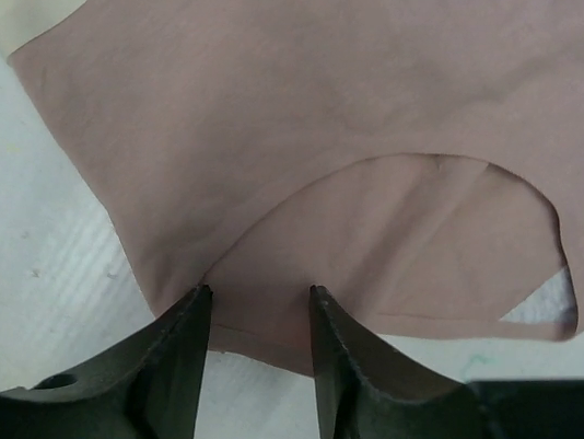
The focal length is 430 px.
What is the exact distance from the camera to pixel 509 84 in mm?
149

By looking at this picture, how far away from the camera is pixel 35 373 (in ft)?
0.488

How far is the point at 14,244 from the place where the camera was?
13.8cm

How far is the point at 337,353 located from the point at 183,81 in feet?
0.313

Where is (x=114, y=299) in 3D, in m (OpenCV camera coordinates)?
(-0.062, 0.028, 0.147)

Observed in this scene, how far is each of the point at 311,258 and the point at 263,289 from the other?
20 millimetres

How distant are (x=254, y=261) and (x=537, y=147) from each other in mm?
110

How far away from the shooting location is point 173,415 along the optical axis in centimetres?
9.3

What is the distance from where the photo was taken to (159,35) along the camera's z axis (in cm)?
13.0

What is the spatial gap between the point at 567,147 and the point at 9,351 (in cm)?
21.3

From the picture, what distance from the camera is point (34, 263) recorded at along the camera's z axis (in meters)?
0.140

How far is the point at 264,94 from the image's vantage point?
0.454 ft

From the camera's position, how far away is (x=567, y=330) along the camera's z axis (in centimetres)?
17.6

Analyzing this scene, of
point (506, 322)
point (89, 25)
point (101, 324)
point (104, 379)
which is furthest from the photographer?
point (506, 322)

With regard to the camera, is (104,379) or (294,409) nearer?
(104,379)

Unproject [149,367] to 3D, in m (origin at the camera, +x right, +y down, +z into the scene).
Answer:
(-0.027, 0.028, 0.079)

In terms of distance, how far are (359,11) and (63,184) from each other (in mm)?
110

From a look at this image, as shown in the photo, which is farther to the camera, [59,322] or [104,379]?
[59,322]

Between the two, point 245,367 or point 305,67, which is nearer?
point 305,67

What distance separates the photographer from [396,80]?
14.3 cm

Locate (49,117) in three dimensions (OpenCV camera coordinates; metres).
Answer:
(-0.076, -0.032, 0.131)

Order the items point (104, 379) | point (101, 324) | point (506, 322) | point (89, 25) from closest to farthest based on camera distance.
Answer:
point (104, 379) → point (89, 25) → point (101, 324) → point (506, 322)

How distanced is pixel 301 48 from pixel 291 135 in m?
0.028
